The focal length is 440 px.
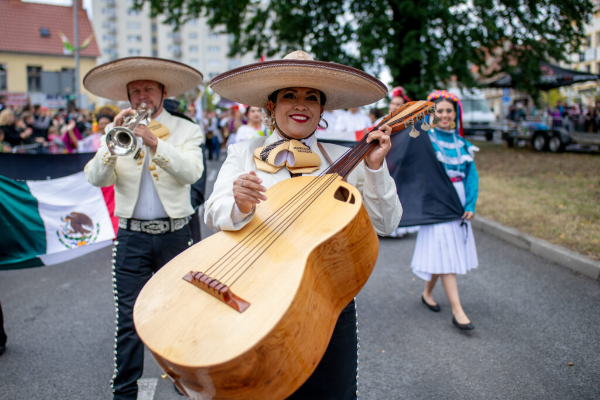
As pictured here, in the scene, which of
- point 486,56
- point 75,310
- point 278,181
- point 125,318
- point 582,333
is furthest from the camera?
point 486,56

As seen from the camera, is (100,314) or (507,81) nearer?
(100,314)

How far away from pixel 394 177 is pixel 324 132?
1.68 meters

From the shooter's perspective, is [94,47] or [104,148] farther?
[94,47]

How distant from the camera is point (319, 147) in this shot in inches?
85.8

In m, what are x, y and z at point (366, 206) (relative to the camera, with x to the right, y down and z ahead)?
(0.31, 0.03, 2.01)

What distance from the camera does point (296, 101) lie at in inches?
83.1

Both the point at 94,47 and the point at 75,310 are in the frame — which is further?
the point at 94,47

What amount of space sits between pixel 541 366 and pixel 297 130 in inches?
102

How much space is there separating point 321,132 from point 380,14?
888 cm

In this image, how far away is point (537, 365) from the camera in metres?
3.21

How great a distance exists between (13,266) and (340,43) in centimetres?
1235

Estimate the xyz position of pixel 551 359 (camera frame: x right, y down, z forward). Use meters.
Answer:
(1.88, 1.20, 3.27)

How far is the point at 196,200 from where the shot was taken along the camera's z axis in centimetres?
392

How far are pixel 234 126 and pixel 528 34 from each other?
977 cm

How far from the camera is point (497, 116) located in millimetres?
32812

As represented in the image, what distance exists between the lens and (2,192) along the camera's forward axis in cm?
405

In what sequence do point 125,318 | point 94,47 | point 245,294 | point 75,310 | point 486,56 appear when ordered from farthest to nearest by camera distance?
point 94,47
point 486,56
point 75,310
point 125,318
point 245,294

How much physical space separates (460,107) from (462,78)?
9.97 m

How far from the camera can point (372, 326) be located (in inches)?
156

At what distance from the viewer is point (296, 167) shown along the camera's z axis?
2.01 metres

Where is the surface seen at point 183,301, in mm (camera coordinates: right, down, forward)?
(-383, 333, 1436)

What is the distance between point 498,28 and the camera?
12.8 m
